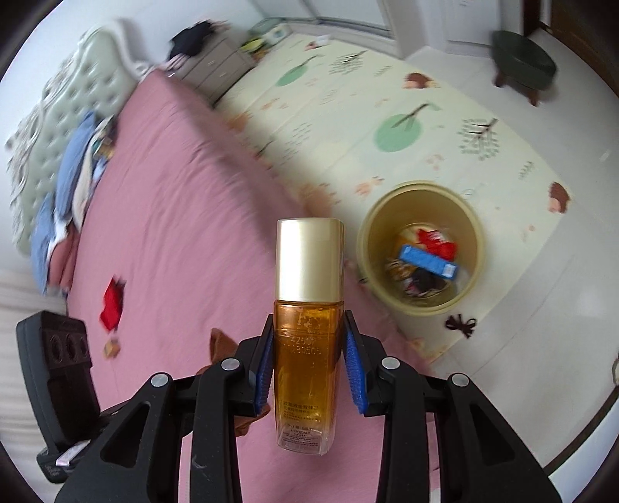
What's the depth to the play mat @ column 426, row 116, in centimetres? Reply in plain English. The camera is separated from the play mat @ column 426, row 116 by 71.5 cm.
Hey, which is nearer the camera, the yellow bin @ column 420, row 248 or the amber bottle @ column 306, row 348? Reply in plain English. Of the amber bottle @ column 306, row 348 and the yellow bin @ column 420, row 248, the one nearer the lens is the amber bottle.
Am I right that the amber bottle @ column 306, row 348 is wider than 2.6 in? no
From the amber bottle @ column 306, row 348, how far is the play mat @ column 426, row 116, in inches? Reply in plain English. Straight-line distance, the amber bottle @ column 306, row 348 to the play mat @ column 426, row 116: 38.3 in.
